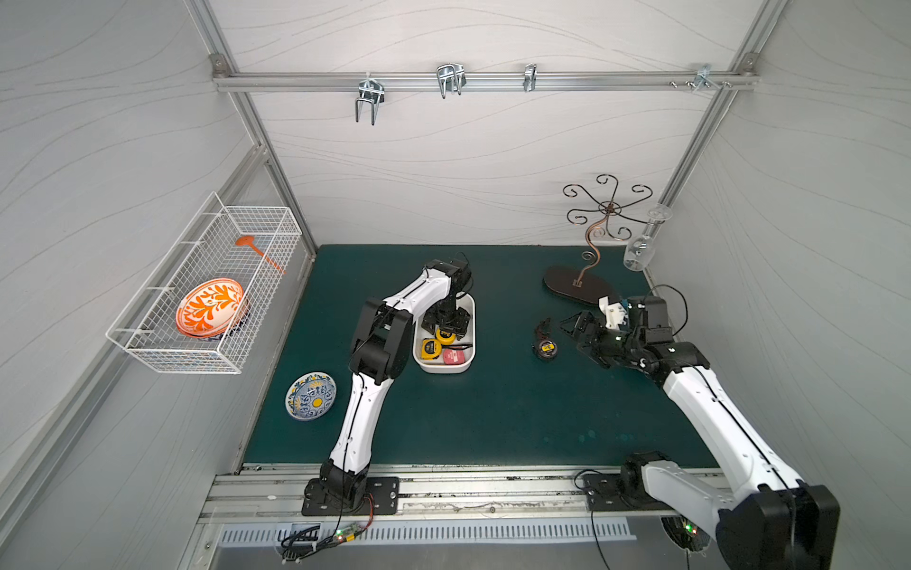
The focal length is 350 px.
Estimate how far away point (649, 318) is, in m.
0.610
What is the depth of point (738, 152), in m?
0.854
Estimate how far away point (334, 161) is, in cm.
100.1
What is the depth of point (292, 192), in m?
1.066
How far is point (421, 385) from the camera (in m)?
0.924
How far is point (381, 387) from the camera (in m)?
0.615
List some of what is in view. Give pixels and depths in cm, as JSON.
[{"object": "purple black round tape measure", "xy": [548, 347], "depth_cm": 94.4}, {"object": "blue yellow patterned bowl", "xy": [313, 393], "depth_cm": 88.5}, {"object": "clear wine glass", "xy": [638, 251], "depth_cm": 90.5}, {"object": "copper hook stand dark base", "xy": [585, 283], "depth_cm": 110.9}]
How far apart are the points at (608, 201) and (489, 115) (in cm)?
38.4
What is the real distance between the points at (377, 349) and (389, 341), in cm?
3.1
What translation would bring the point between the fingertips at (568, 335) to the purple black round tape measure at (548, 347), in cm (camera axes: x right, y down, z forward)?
-1.4, 5.7, 13.8
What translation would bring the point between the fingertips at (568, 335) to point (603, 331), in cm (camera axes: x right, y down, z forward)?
4.4, -2.2, -9.3
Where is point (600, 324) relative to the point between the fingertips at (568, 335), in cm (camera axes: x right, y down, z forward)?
3.8, -3.7, -9.5
